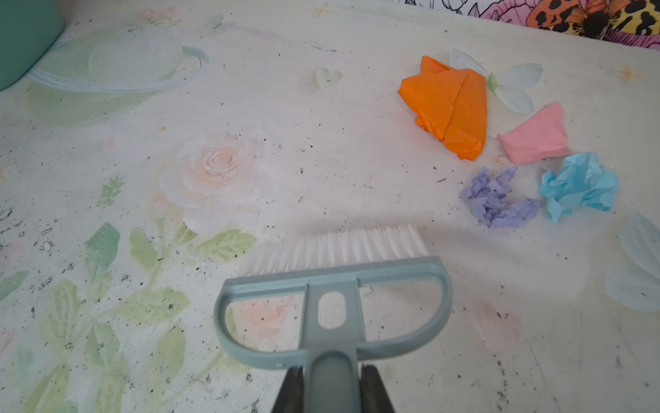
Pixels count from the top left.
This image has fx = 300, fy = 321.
In the comparison between the orange scrap at (445,112) and the brush at (332,283), the closer to the camera is the brush.
Between point (523,404) and point (323,92), the one that comes first in depth is point (523,404).
The orange scrap at (445,112) and point (142,243) sit about 30.4 cm from each other.
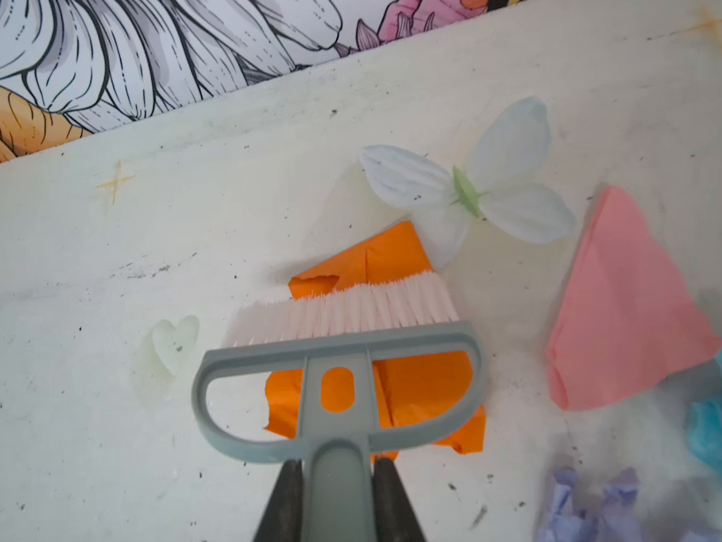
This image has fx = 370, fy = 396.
In the comparison between point (514,497) and point (92,451), the closer to the camera is point (514,497).
Point (58,439) and point (165,398) sit about 7.8 cm from each other.
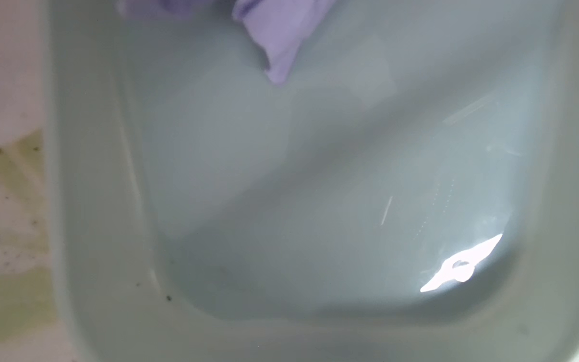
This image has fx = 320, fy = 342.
Point (455,275) and point (431,69) sit about 5.4 cm from each other.
